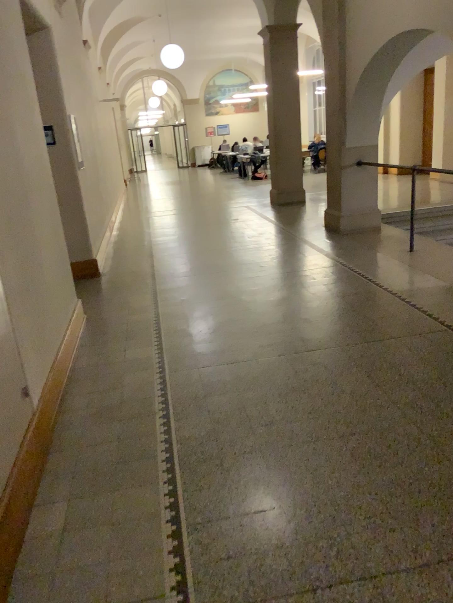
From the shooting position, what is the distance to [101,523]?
80.9 inches

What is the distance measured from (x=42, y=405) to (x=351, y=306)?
8.46 ft

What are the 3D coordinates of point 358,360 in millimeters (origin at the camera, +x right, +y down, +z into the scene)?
(866, 427, 3252)

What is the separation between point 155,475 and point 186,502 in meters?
0.25

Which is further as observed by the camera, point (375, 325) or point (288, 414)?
point (375, 325)

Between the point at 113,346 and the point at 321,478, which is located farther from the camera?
the point at 113,346

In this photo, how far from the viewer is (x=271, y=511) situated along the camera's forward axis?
203 cm

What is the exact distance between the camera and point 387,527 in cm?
190

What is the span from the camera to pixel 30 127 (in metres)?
2.91

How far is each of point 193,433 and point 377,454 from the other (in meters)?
0.92

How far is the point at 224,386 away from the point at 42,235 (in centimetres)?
151

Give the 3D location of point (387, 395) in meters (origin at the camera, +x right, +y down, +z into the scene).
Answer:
(0.91, 0.57, 2.81)

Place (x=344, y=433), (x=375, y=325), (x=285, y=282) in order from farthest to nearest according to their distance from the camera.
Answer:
(x=285, y=282) → (x=375, y=325) → (x=344, y=433)

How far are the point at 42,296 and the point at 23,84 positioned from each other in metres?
1.22

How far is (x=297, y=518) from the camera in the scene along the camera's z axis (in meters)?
1.98

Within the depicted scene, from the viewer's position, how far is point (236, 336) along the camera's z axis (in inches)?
150

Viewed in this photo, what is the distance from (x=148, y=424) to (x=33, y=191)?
1.52m

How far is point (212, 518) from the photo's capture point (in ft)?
6.63

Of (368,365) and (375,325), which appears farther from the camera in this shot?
(375,325)

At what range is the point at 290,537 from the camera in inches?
74.4

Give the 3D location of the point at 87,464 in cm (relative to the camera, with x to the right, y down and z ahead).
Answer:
(-68, 83, 245)

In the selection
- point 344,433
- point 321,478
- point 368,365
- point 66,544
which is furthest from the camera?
point 368,365

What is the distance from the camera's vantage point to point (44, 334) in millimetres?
3004
